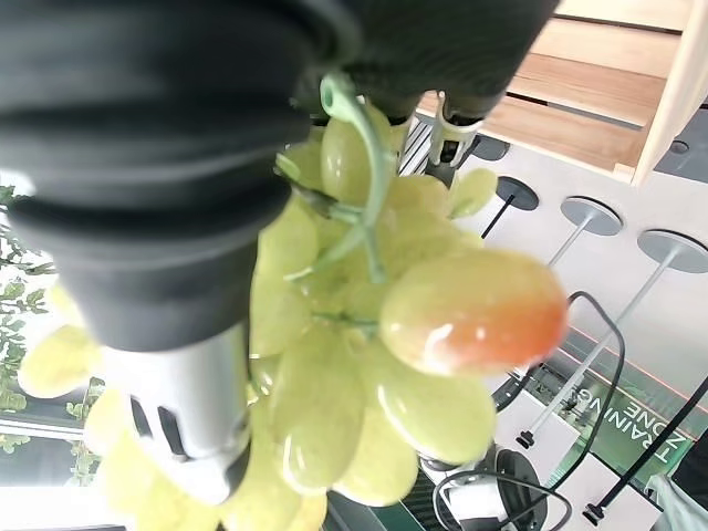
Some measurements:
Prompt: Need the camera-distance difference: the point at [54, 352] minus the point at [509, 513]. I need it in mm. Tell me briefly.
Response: About -246 mm.

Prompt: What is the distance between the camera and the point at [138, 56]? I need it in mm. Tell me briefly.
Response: The point at [138, 56] sits about 40 mm away.

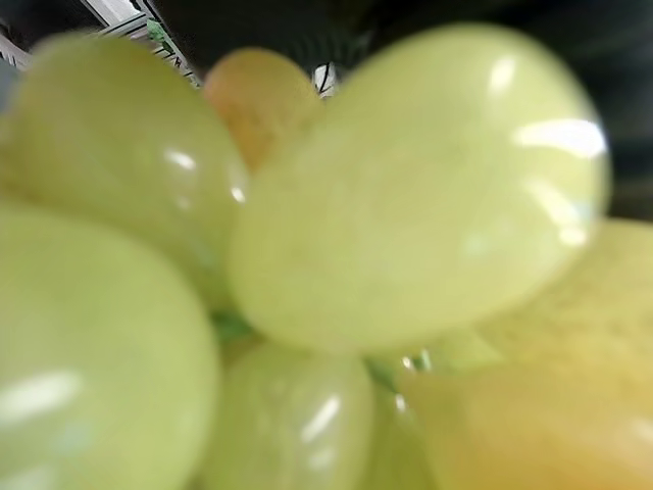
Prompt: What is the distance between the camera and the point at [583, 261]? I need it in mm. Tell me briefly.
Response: The point at [583, 261] sits about 63 mm away.

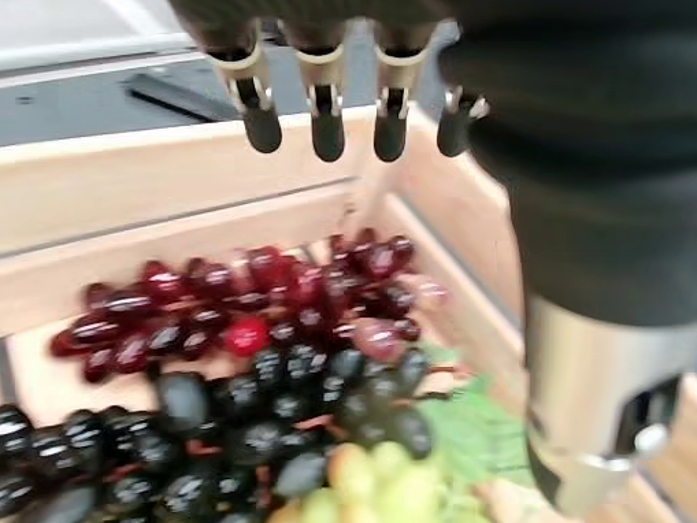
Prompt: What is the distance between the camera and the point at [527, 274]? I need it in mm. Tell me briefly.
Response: The point at [527, 274] sits about 69 mm away.

